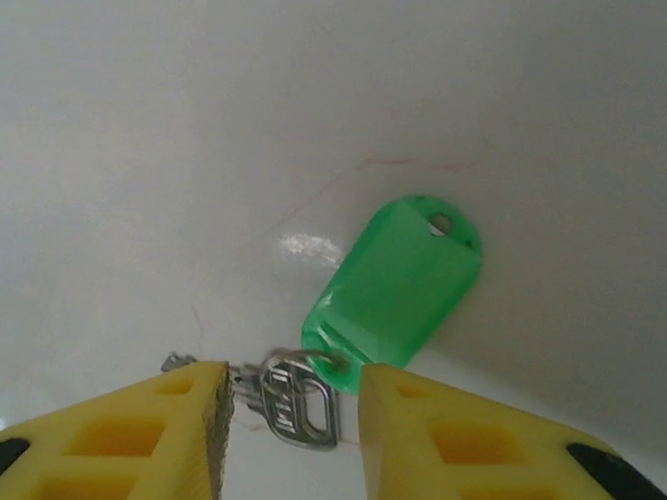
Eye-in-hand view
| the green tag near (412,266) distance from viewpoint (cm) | 9.7 |
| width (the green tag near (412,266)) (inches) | 0.9 |
